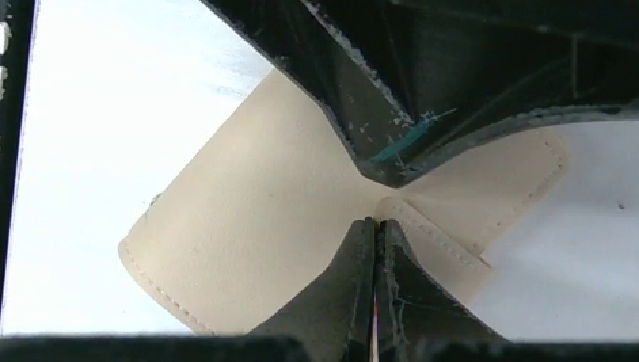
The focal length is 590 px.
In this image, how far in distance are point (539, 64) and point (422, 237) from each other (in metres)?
0.088

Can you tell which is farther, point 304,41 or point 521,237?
point 521,237

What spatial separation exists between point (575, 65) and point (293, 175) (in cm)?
10.3

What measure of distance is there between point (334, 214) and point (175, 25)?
6.5 centimetres

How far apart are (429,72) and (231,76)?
77 mm

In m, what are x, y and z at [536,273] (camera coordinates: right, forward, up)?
(0.067, 0.175, -0.028)

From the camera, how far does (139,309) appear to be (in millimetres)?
180

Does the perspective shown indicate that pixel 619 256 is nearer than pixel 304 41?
No

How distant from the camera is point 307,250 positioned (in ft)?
0.527

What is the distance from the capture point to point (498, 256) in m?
0.173

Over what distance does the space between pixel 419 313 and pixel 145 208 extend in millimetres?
107

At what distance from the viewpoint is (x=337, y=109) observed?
0.125 metres

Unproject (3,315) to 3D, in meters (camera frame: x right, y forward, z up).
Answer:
(-0.091, 0.180, -0.039)

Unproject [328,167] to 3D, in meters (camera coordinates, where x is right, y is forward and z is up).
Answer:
(0.003, 0.158, 0.004)

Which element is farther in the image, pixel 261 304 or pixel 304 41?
pixel 261 304

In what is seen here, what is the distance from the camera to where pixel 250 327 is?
0.533 ft

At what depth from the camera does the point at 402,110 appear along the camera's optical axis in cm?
10.6

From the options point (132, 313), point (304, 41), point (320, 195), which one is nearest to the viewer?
point (304, 41)

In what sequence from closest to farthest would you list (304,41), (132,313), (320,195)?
(304,41) → (320,195) → (132,313)

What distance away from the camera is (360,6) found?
3.45 inches

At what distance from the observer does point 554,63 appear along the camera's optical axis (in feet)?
0.244

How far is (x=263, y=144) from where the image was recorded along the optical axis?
6.22 inches

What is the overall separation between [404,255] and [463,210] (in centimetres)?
5.0
